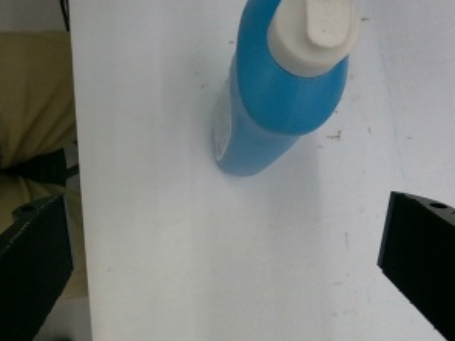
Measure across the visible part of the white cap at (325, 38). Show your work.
True size ≈ 3.2 cm
Edge pixels: (267, 38), (357, 38)
Size in pixels = 357 - 267 = 90 px
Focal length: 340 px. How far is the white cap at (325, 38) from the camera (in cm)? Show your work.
Depth = focal length × true size / size in pixels = 340 × 3.2 / 90 = 12.1 cm
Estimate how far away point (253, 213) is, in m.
0.30
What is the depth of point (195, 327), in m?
0.29
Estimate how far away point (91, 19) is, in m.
0.32
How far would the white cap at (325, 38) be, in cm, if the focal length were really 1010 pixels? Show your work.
Depth = focal length × true size / size in pixels = 1010 × 3.2 / 90 = 35.9 cm
